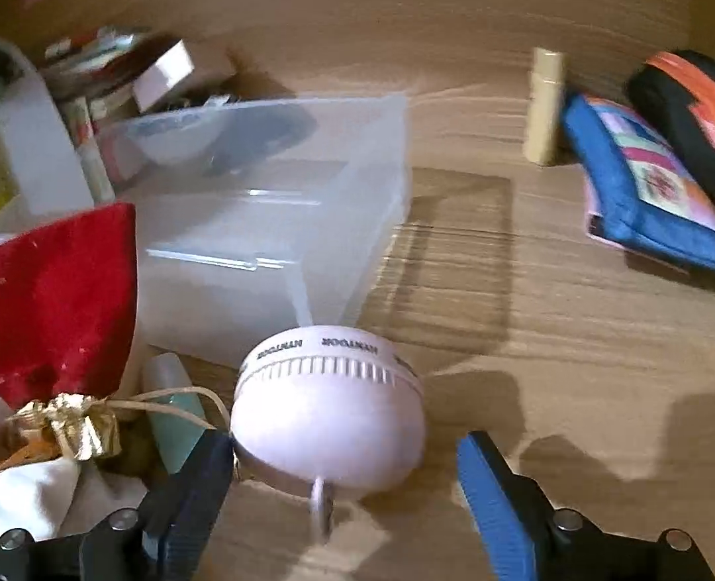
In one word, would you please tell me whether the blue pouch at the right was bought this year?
Unknown
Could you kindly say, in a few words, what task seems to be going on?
Apparently grasping the round pink object.
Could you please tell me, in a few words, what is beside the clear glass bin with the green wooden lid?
Sorry, the clear bin has no lid.
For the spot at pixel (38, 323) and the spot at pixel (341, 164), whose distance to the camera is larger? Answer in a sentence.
Out of the spot at pixel (38, 323) and the spot at pixel (341, 164), the one further from the camera is the spot at pixel (341, 164).
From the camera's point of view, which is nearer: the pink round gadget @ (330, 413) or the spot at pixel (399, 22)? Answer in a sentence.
Comparing the pink round gadget @ (330, 413) and the spot at pixel (399, 22), the smaller distance from the camera belongs to the pink round gadget @ (330, 413).
